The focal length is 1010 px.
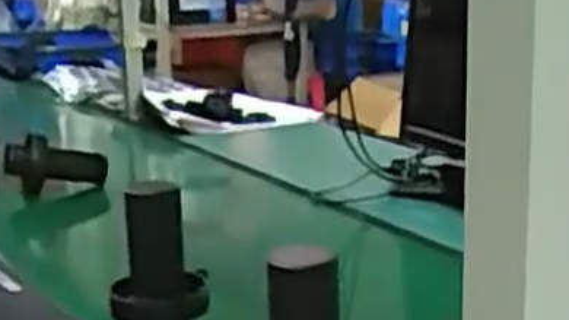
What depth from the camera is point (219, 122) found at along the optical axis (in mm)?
2147

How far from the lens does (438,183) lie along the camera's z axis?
1.557m

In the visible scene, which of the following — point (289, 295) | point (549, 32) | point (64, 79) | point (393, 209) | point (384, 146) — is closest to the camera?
point (549, 32)

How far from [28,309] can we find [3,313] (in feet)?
0.083

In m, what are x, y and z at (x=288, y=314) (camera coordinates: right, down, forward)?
(0.003, 0.119, 0.772)

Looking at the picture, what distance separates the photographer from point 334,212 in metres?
1.564

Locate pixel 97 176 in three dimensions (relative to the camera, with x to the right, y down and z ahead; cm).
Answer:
(-30.2, 2.7, 166.1)

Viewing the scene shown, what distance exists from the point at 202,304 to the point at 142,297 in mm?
63

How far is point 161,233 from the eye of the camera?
98.1 centimetres

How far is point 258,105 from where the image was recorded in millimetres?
2263

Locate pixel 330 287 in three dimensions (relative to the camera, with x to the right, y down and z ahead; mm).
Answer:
(34, 95, 750)

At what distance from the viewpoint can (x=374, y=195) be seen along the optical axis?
157.8cm

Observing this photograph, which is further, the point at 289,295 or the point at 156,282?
the point at 156,282

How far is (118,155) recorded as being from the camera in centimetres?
225.7

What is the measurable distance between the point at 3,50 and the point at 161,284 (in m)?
1.979

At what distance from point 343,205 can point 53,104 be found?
1352 millimetres

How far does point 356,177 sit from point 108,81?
0.937 meters

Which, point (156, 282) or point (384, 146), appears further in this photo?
point (384, 146)

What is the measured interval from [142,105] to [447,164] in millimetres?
749

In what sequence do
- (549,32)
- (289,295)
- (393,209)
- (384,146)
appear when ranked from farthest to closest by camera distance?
(384,146), (393,209), (289,295), (549,32)

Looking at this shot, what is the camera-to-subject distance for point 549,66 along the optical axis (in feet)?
1.112

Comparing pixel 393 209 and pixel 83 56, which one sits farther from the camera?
pixel 83 56

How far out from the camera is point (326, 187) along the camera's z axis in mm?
1616
